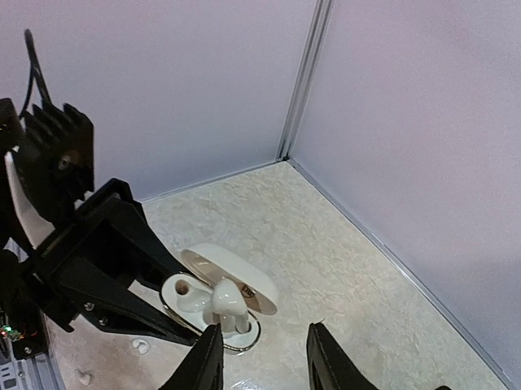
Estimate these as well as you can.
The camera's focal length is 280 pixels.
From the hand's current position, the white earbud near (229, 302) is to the left.
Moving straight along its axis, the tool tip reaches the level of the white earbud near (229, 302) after 0.02 m.
